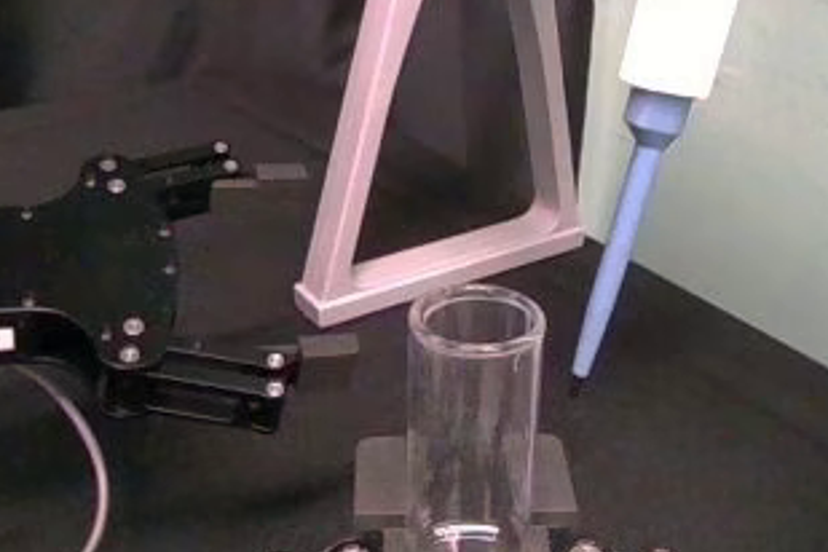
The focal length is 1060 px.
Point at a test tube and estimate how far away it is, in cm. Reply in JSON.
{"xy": [472, 392], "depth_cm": 13.8}
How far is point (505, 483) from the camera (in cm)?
14.1
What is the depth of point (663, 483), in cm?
41.2
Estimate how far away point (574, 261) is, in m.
0.574
